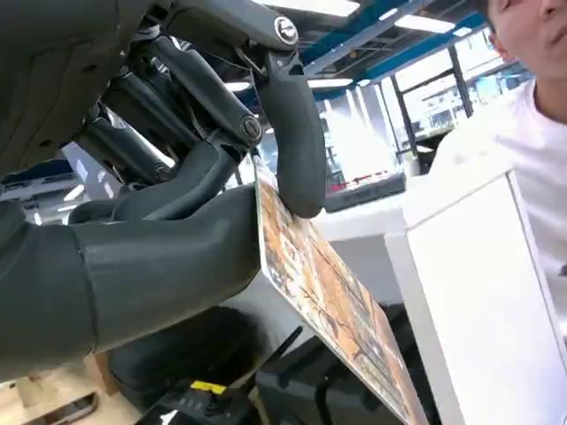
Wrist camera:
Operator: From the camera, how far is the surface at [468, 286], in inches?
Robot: 10.1
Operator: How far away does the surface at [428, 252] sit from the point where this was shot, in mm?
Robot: 228
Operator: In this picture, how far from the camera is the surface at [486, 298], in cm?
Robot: 27.0
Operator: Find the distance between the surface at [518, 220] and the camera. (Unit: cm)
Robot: 33.3
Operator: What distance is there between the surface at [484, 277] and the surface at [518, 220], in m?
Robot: 0.095
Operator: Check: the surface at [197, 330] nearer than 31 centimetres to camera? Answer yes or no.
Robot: no
